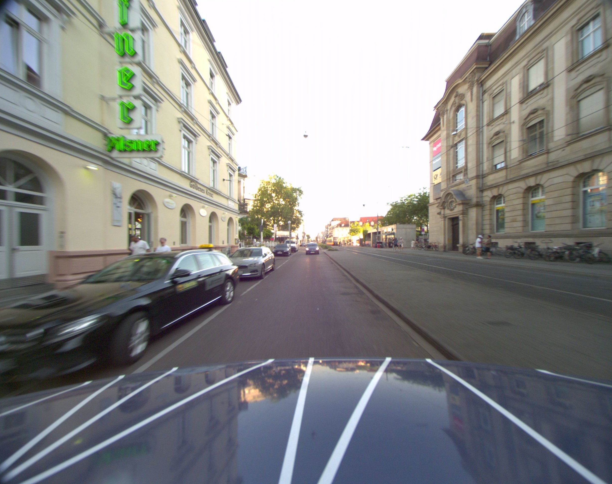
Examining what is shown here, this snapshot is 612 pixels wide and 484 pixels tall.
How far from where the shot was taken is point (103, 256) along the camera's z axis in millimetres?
8058

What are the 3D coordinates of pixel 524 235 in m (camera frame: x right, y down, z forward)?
(17.29, -0.52, 17.51)

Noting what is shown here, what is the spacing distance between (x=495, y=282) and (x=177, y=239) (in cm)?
1490

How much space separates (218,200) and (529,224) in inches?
967

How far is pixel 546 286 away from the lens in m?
7.36

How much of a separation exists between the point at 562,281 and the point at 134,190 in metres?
17.1

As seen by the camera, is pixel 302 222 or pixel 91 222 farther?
pixel 302 222

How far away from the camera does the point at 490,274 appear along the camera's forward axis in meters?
10.4

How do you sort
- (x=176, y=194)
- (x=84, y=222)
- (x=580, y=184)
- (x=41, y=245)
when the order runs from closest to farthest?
(x=41, y=245), (x=84, y=222), (x=176, y=194), (x=580, y=184)

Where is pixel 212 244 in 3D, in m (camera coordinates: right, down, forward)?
(-7.24, 0.25, 17.96)

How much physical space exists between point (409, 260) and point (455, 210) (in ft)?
39.7

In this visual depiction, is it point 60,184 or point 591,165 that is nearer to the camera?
point 60,184

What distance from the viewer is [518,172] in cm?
1816

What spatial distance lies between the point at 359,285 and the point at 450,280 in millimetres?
3911

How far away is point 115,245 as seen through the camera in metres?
8.70

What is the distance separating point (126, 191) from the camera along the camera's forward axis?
9.24 metres

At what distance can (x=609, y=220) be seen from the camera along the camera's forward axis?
12317mm

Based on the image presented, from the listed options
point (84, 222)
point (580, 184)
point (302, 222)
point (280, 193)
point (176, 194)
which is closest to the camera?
point (84, 222)

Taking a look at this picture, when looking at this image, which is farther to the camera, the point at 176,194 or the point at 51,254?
the point at 176,194

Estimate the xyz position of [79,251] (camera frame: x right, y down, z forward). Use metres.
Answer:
(-7.05, 0.31, 7.31)

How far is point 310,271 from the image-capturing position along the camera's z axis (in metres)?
12.7

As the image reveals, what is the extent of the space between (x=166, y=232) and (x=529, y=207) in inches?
1004

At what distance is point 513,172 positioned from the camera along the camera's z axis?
18.6m
